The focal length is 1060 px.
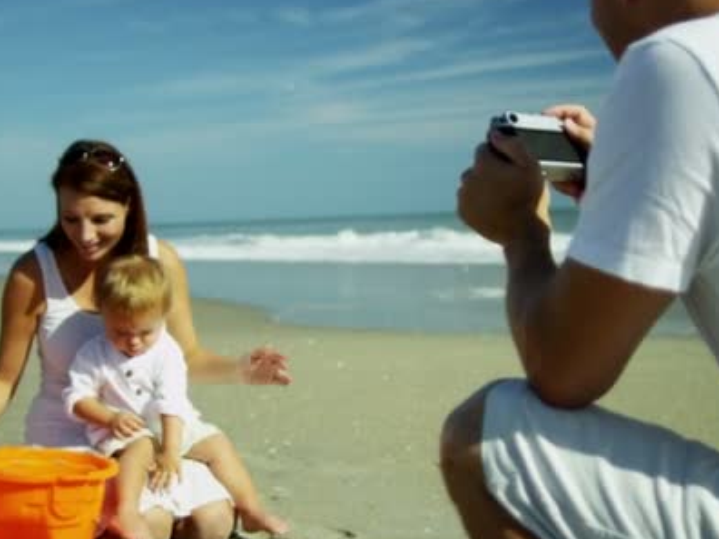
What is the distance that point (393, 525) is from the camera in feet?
13.2

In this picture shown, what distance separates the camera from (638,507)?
6.26 ft

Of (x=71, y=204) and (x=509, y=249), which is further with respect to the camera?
(x=71, y=204)

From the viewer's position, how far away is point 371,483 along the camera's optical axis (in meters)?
4.65

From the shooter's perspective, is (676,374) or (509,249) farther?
(676,374)

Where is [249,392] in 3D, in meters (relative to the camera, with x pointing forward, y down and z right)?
(6.56, 0.76, -0.68)

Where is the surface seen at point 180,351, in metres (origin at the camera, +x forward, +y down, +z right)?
(3.99, 0.31, -0.67)

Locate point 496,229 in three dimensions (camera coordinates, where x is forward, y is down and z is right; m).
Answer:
(2.27, -0.09, 0.29)

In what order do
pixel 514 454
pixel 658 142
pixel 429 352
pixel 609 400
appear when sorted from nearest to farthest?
1. pixel 658 142
2. pixel 514 454
3. pixel 609 400
4. pixel 429 352

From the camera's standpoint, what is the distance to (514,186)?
7.41 feet

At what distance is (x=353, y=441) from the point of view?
5.36m

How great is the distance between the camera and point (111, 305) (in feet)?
12.1

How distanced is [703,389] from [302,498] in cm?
303

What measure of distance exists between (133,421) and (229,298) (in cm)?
940

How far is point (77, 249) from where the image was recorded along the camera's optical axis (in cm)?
407

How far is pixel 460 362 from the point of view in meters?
7.48

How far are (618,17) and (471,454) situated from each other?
879 millimetres

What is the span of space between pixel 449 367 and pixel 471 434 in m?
5.25

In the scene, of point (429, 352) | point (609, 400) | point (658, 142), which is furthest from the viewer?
point (429, 352)

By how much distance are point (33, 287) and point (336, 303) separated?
7968 millimetres

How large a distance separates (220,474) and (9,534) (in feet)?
3.30

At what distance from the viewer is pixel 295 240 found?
29.7m

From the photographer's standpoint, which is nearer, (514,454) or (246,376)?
(514,454)
